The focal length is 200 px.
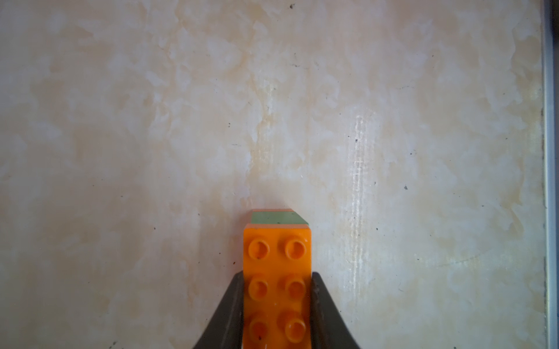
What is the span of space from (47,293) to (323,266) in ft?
0.662

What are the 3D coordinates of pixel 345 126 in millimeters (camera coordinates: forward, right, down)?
(158, 56, -34)

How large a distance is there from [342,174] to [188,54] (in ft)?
0.492

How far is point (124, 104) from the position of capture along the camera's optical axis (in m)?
0.148

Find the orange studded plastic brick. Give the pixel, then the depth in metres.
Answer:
(277, 259), 0.085 metres

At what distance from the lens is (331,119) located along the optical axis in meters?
0.158

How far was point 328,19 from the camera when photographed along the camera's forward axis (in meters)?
0.160

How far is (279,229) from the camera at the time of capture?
0.086m

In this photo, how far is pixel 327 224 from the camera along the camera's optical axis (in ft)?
0.507

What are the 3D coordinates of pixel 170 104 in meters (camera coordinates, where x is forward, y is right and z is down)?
(0.150, -0.081, -0.048)

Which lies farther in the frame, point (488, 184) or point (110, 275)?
point (488, 184)

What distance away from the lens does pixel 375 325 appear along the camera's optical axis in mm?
155

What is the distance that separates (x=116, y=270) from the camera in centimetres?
14.3

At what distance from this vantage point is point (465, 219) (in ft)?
0.533

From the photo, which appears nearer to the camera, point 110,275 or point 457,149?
point 110,275

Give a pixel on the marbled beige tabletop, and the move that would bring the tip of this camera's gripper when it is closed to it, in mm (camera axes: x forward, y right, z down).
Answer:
[152, 121], offset (53, -94, -86)

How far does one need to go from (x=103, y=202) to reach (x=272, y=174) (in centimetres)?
12.7

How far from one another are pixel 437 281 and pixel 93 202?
27.4 cm
